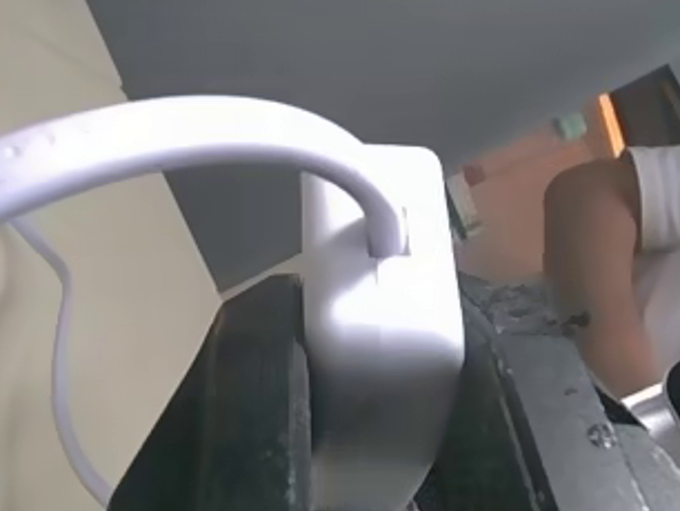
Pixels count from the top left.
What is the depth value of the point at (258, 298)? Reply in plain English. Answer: About 0.084 m.
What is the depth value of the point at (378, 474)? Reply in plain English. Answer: About 0.095 m.
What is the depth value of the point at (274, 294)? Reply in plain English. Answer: About 0.085 m.
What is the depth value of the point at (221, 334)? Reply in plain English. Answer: About 0.079 m.
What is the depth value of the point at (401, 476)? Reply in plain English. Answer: About 0.095 m.
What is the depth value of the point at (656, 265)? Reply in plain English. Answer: About 0.868 m.
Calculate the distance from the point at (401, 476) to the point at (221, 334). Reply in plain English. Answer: Around 0.029 m, point to point.
